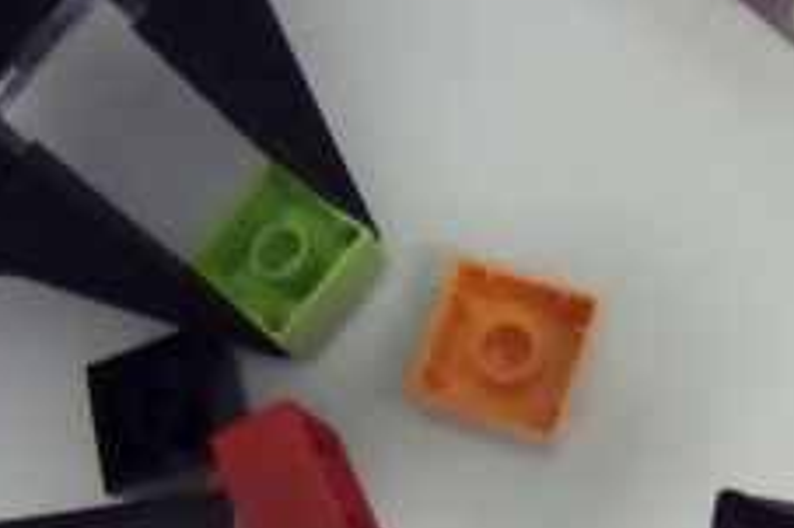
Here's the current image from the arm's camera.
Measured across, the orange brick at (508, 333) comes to 3.2 centimeters.
